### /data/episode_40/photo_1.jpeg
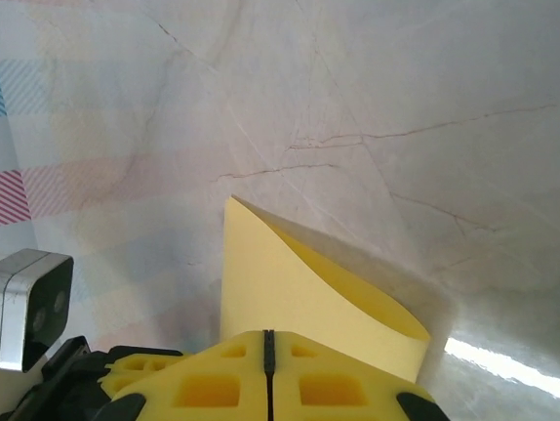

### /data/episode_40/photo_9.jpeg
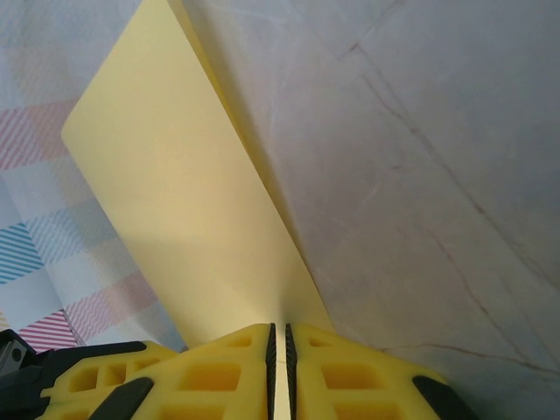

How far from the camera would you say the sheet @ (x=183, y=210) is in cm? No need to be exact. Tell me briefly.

That's 11 cm.

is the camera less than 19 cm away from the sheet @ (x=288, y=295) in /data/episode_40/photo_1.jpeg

yes

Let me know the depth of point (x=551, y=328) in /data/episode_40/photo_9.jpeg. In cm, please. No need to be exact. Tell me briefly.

Estimated at 5 cm.

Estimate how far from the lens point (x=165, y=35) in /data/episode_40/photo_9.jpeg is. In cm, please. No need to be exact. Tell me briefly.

I'd say 8 cm.

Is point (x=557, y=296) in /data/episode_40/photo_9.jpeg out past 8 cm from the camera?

no

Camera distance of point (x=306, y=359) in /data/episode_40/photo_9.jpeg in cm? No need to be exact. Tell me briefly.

Depth: 7 cm.

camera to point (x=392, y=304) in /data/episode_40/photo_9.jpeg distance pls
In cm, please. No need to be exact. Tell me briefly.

About 7 cm.

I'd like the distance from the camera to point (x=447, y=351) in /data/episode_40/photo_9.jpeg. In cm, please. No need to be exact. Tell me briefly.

Point (x=447, y=351) in /data/episode_40/photo_9.jpeg sits about 6 cm away.

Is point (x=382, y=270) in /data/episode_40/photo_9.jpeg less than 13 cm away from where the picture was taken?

yes

